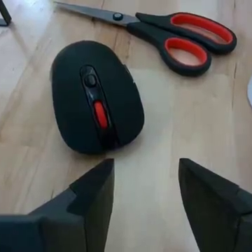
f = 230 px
Lateral offset, tool tip to the black mouse at 97,97 in millimetres? Use signs: + is right.

-29

how much further forward from the jaw tips to the black mouse at 97,97
In millimetres, please.

52

